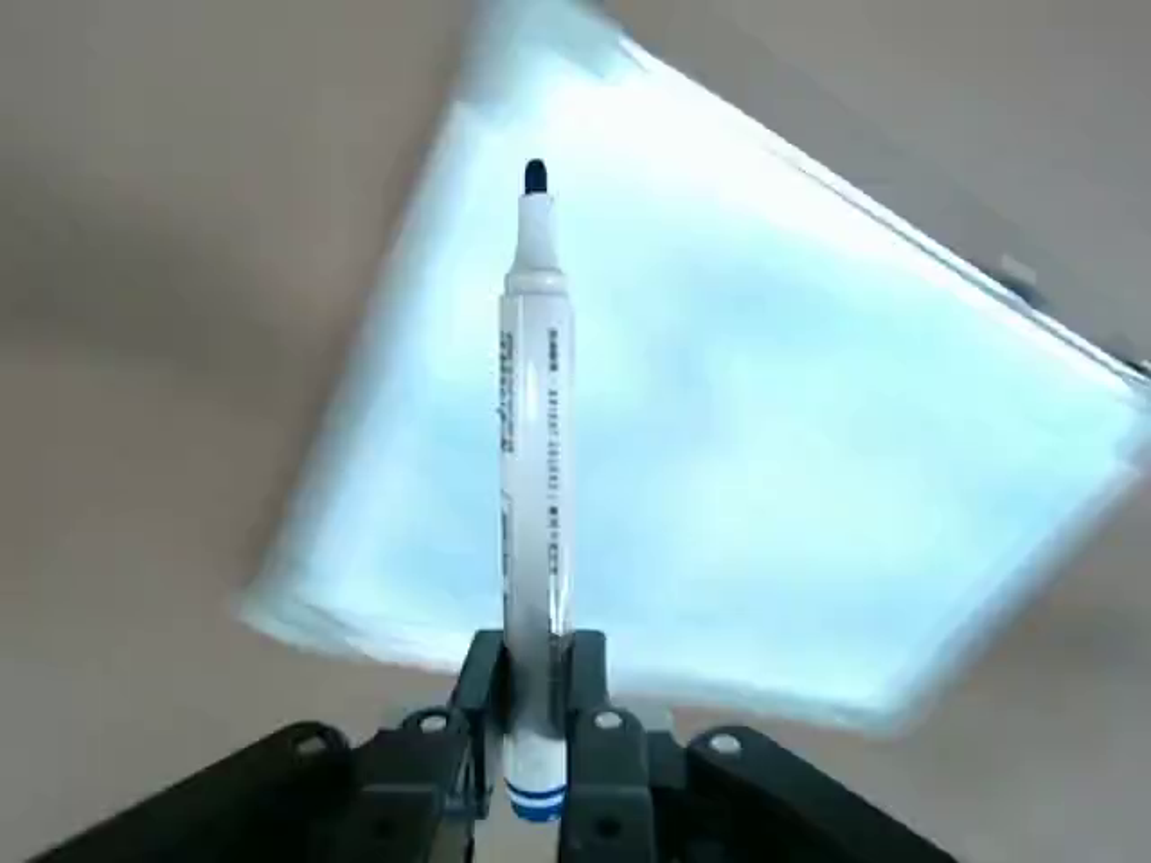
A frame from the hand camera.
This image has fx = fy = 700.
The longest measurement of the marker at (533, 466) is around 5.4 inches.
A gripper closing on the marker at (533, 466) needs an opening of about 0.6 inches.
